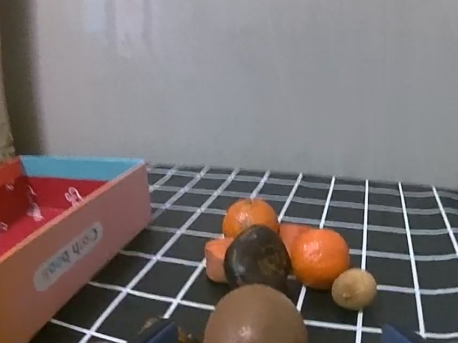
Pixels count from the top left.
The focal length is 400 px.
Camera-to-small orange fruit at (x=319, y=252) range, in inches? Use a full sentence. From the lens, the small orange fruit at (x=319, y=252) is about 9.8 inches away.
Width across the small orange fruit at (x=319, y=252), please. Report lengths in inches. Use a full sentence. The span of the small orange fruit at (x=319, y=252) from edge to edge is 1.4 inches.
Checking: how far is the colourful box at (x=25, y=245) from my camera right now, in inches? Use a full sentence. In camera coordinates, the colourful box at (x=25, y=245) has a depth of 7.6 inches.
